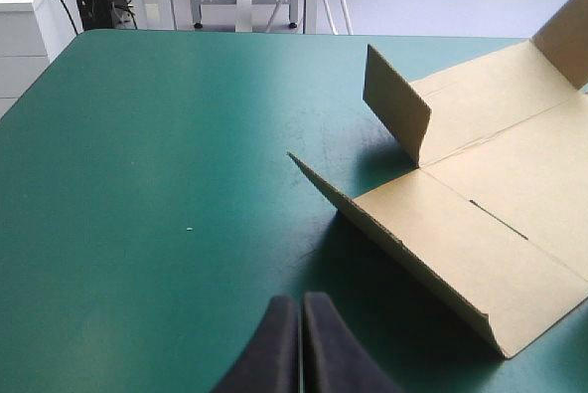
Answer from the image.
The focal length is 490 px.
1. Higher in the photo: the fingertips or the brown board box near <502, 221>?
The brown board box near <502, 221>
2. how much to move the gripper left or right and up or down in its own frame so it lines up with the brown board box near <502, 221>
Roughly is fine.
Right 17 cm, down 9 cm
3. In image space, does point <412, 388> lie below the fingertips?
Yes
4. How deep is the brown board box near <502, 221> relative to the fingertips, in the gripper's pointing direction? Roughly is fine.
28 cm
